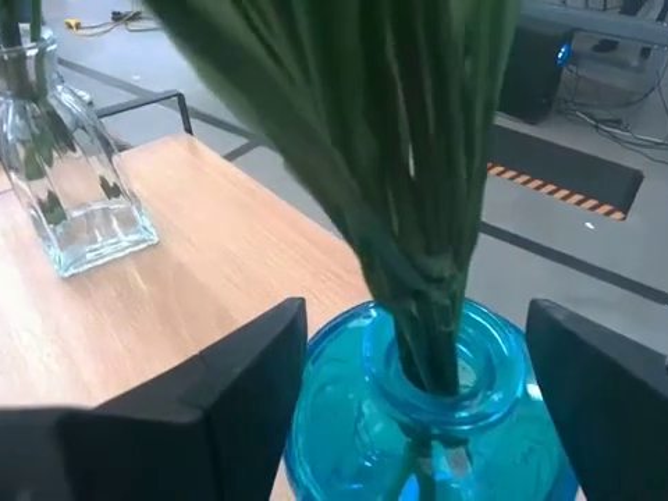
Estimate the true distance between the point at column 18, row 446 and the point at column 64, row 344. I need it in inches.
7.8 inches

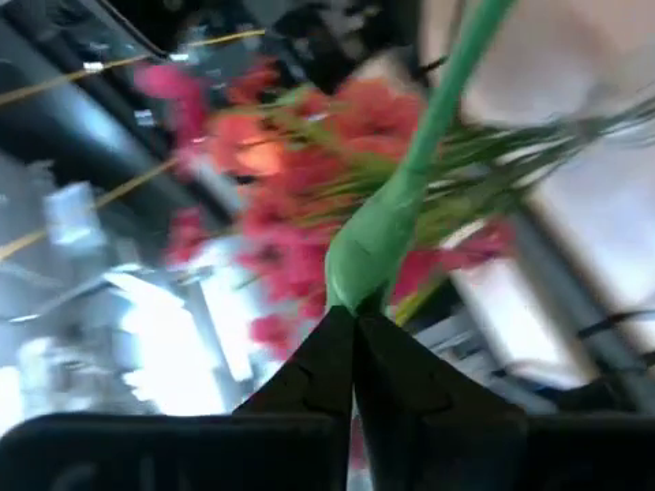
Estimate the true distance between the point at column 49, row 220 and the point at column 29, row 194. I need it in inches.
9.5 inches

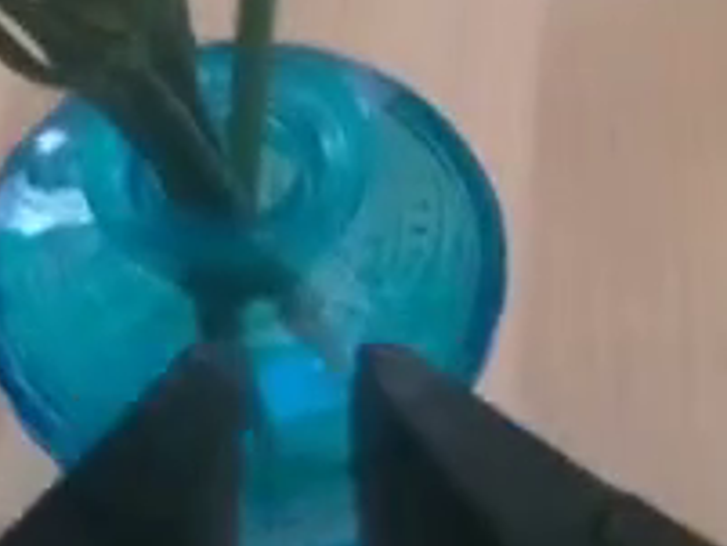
Estimate the true distance between the point at column 598, row 330 and the point at column 132, row 66. I need it in inches.
6.0 inches

